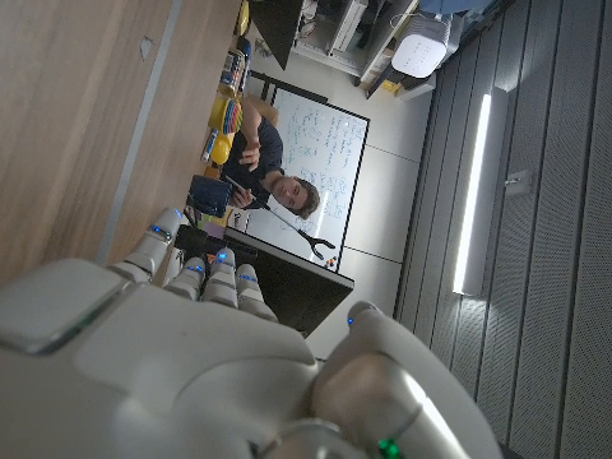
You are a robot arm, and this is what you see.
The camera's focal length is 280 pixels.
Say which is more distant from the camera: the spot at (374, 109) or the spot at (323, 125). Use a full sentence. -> Checking the spot at (374, 109) against the spot at (323, 125), the farther from the camera turns out to be the spot at (374, 109).
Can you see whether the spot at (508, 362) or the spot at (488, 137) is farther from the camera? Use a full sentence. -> When the spot at (508, 362) and the spot at (488, 137) are compared by camera distance, the farther is the spot at (488, 137).
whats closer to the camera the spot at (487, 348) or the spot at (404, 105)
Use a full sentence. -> Out of the spot at (487, 348) and the spot at (404, 105), closest to the camera is the spot at (487, 348).
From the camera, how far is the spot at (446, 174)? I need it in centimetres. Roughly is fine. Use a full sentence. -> The distance from the camera to the spot at (446, 174) is 236 cm.
